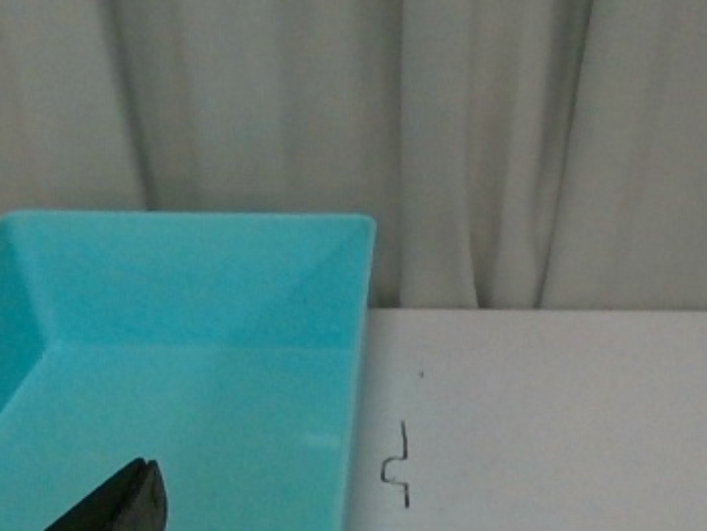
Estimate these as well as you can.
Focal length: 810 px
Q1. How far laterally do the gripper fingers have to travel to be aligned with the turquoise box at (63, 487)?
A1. 19.8 centimeters left

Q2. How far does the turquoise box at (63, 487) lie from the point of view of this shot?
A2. 44.8 centimeters

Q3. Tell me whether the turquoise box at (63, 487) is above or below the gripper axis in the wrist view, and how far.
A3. 24.7 centimeters down

